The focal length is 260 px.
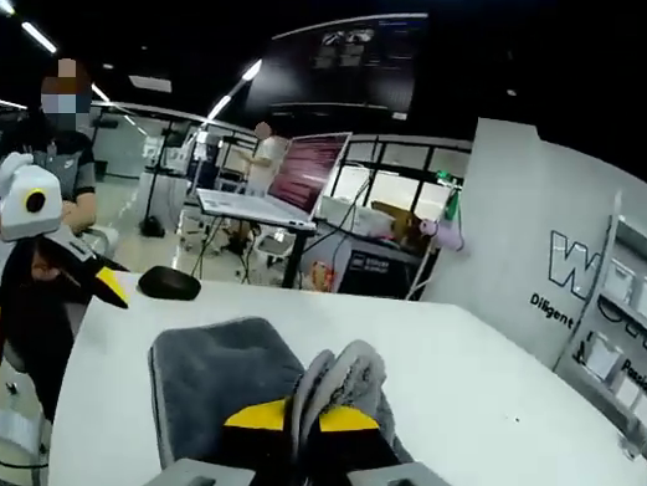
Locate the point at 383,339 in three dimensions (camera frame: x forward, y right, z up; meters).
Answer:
(0.462, 0.116, -0.180)

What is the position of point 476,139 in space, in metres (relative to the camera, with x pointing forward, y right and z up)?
(2.426, 1.720, 1.204)

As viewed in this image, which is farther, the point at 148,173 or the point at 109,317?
the point at 148,173

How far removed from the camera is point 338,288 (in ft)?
7.202

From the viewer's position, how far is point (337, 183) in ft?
17.474

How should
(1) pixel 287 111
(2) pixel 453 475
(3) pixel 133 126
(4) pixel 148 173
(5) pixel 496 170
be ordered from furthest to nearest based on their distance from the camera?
(3) pixel 133 126, (4) pixel 148 173, (5) pixel 496 170, (1) pixel 287 111, (2) pixel 453 475

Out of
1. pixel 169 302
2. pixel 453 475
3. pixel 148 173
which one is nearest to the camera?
pixel 453 475

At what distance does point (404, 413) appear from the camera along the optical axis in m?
0.268

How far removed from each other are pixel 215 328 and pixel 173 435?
0.153 meters

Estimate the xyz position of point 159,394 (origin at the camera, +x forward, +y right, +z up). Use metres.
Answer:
(0.165, -0.141, -0.128)

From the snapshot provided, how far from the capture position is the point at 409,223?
8.710 ft

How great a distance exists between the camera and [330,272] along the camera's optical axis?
2.187 meters

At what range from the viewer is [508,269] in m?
2.084

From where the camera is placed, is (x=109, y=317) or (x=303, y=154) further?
(x=303, y=154)

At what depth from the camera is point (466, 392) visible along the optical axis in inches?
13.98

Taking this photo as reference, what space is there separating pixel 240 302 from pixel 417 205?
12.129 feet

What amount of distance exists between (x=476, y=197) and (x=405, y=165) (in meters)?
1.807

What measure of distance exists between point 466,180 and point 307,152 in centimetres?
240.8

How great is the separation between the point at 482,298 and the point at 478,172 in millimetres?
1313

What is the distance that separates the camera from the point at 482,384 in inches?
15.49

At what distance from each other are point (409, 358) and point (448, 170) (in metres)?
3.614

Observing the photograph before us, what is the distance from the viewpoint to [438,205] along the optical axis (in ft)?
11.264
